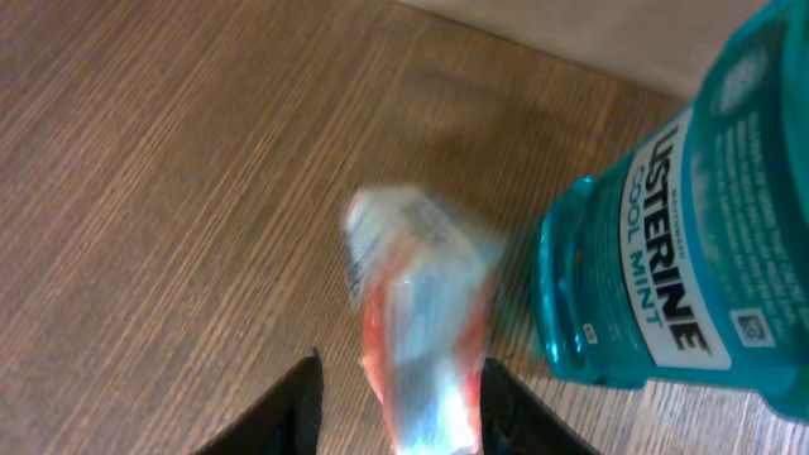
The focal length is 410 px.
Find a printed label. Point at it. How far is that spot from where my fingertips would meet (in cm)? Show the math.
Where the fingertips would meet: at (399, 376), depth ≈ 9.5 cm
Printed label: at (678, 329), depth ≈ 8.7 cm
Ahead = object depth - fingertip depth = 8.7 - 9.5 = -0.8 cm
Right of the fingertips ≈ 6.0 cm
Down from the fingertips ≈ -1.3 cm
Total distance = √(ahead² + right² + down²) = √((-0.8)² + 6.0² + (-1.3)²) = 6.2 cm
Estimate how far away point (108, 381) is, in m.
0.165
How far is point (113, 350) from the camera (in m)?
0.169
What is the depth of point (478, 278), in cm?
17.6
